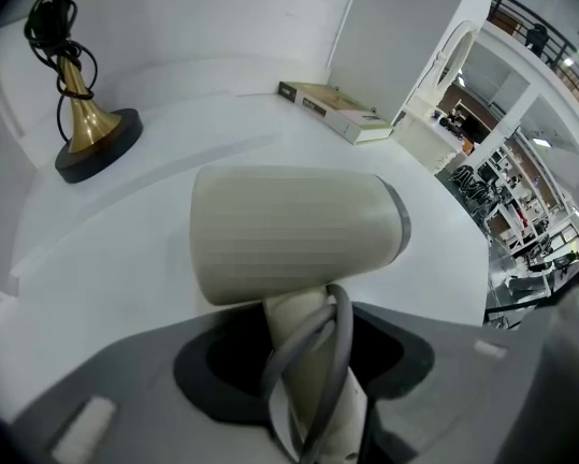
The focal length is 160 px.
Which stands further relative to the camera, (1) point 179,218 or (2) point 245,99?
(2) point 245,99

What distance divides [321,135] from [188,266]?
255 mm

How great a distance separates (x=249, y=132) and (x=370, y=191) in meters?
0.182

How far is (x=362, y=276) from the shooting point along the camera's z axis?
0.426ft

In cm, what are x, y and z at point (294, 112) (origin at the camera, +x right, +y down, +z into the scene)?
(0.7, -22.9, 26.5)

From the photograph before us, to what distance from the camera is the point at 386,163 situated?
239 millimetres

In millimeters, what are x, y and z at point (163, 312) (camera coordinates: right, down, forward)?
(-86, 55, 91)

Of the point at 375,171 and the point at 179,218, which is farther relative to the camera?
the point at 375,171

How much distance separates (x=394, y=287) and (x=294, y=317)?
0.115 meters

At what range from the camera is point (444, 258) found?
160 millimetres

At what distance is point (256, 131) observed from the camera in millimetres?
196

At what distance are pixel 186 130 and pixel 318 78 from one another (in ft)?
1.235

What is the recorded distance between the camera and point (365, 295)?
0.400ft

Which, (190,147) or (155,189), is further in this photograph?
(190,147)

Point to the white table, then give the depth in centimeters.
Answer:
[171, 150], 14.8 centimeters

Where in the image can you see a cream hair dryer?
(290, 231)

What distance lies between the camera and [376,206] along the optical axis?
0.084 m

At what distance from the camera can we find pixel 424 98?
0.602 metres

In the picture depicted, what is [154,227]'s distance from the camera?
11.5 cm
